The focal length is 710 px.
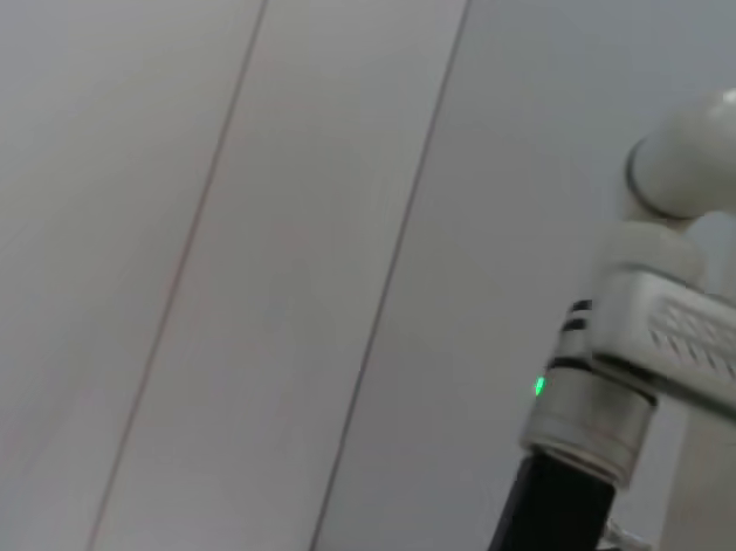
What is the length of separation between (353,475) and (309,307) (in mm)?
264

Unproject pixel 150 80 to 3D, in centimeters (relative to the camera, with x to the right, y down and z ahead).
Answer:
(-16.3, -14.7, 53.7)

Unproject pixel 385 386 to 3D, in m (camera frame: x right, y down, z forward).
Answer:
(0.023, 0.149, 0.950)

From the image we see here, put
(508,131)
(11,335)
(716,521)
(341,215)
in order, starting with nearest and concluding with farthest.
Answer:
(11,335) < (341,215) < (508,131) < (716,521)

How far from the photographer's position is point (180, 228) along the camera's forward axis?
0.594 meters

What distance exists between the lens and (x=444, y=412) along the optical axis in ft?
3.012

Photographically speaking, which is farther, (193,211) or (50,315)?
(193,211)

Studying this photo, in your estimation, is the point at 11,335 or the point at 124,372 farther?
the point at 124,372

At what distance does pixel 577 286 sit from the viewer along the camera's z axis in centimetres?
90.2

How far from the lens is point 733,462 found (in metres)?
1.699

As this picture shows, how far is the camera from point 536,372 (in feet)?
2.933

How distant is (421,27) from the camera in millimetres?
921

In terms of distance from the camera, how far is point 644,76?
0.933m

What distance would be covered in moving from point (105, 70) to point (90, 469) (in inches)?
11.74

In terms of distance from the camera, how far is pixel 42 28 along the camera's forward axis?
0.447m

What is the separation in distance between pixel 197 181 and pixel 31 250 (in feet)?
0.550

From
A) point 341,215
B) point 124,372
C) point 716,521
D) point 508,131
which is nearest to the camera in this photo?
point 124,372

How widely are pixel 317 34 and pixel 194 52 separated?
18.5 cm

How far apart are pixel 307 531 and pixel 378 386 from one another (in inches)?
8.04

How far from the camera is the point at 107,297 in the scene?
0.533 metres

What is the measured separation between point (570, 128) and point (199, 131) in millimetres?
543

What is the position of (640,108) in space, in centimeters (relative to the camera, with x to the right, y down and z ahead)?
(34.8, -21.4, 92.5)

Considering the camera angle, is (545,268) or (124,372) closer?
(124,372)
